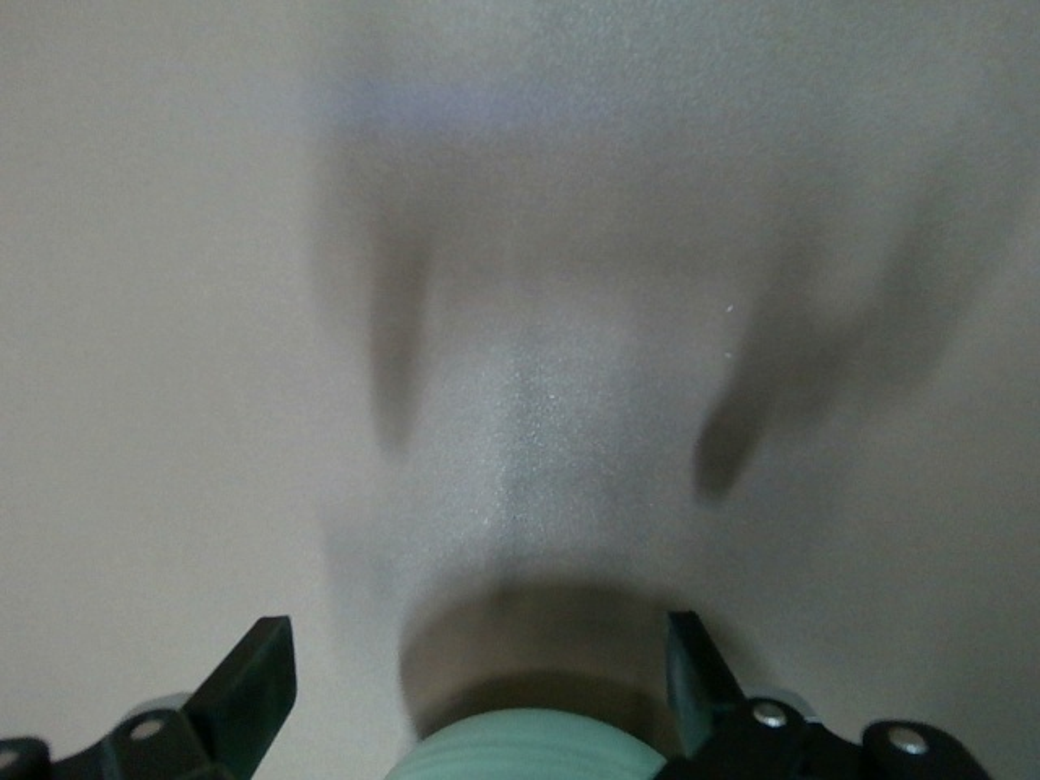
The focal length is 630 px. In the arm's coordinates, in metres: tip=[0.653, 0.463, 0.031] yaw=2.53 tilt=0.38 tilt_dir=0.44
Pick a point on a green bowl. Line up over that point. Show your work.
Green bowl: pixel (511, 743)
Going straight down, the gripper lands at: (506, 547)
Error right in the image ≈ 0.007 m
Error up in the image ≈ -0.048 m
Image right, in the arm's axes = (cos(yaw), sin(yaw)) = (cos(2.53), sin(2.53)) = (-0.819, 0.574)
Image up, in the arm's axes = (-sin(yaw), cos(yaw)) = (-0.574, -0.819)
Move = error right * image right + error up * image up = 0.007 * (-0.819, 0.574) + (-0.048) * (-0.574, -0.819) = (0.022, 0.043) m
Goal = tip + move = (0.653, 0.463) + (0.022, 0.043) = (0.675, 0.506) m
Distance to move = sqrt(0.022^2 + 0.043^2) = 0.048 m
Lined up before moving (within 0.02 m)? 0.048 >= 0.02, so no
